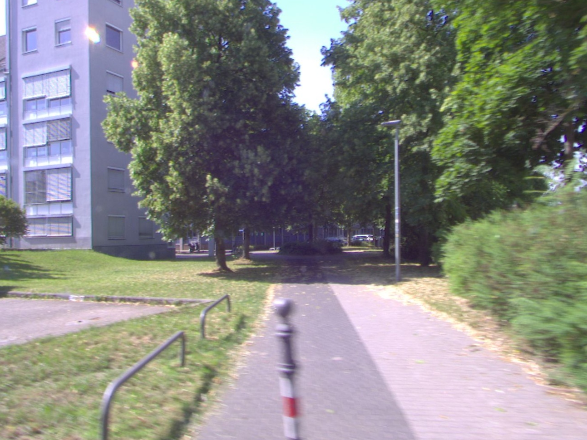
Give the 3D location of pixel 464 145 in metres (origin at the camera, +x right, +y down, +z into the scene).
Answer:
(3.88, -1.62, 10.19)

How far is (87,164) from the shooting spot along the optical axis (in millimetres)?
28248

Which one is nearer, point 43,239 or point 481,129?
point 481,129

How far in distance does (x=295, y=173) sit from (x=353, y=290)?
5.79 meters

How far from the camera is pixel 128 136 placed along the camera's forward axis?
15128 millimetres

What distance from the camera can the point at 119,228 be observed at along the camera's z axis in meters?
30.0

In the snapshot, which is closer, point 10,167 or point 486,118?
point 486,118

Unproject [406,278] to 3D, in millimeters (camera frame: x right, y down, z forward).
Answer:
(3517, 1757, 13848)

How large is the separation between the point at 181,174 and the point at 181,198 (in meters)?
0.77

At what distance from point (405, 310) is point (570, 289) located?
3864 millimetres

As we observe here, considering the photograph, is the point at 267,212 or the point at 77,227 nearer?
the point at 267,212

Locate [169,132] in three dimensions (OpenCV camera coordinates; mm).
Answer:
(-4134, -2810, 14864)

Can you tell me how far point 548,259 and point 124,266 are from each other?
20346 millimetres

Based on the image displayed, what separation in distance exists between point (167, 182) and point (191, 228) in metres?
2.22

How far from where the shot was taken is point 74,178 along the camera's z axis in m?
28.6

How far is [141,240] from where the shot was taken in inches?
1242

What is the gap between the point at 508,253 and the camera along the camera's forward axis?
252 inches

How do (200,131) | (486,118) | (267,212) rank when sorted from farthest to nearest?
1. (267,212)
2. (200,131)
3. (486,118)

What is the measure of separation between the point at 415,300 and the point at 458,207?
40.0 ft

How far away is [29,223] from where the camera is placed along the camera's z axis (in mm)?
29925

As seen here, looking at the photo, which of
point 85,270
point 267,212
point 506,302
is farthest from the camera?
point 85,270

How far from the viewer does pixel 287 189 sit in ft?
51.9

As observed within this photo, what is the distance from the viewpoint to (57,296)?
35.6ft
